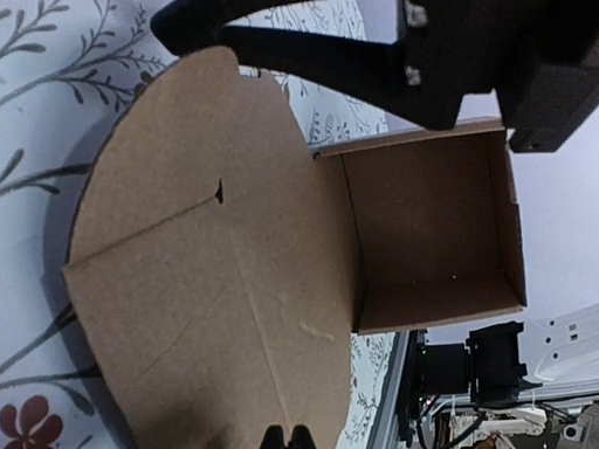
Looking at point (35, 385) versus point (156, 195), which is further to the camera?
point (156, 195)

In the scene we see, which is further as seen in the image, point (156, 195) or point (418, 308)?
point (418, 308)

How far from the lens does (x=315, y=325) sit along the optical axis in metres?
0.168

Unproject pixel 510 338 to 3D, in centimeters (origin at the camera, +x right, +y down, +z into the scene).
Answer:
(22.7, 12.0, 37.5)

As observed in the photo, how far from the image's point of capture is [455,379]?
403 mm

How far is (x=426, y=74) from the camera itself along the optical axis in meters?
0.080

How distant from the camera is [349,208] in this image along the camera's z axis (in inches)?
9.85

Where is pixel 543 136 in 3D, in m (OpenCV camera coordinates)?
(0.059, -0.022, 0.082)

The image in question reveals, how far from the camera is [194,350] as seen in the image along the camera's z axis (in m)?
0.089

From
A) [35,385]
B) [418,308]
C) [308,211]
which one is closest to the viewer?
[35,385]

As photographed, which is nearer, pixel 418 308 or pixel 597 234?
pixel 418 308

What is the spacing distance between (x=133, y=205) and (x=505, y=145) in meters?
0.172

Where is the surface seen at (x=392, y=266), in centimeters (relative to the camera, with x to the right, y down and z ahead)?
(6.3, 2.8, 26.3)

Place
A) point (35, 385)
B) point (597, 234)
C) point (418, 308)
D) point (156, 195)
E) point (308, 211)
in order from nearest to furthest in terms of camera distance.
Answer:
point (35, 385), point (156, 195), point (308, 211), point (418, 308), point (597, 234)

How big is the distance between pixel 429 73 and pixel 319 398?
14.2 cm

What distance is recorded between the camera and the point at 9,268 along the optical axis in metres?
0.058

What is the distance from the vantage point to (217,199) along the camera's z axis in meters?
0.109

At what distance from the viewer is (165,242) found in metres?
0.085

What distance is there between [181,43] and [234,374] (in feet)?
0.291

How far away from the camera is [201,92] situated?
0.092 m

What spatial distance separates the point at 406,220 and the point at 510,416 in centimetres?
123.0

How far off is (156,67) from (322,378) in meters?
0.142
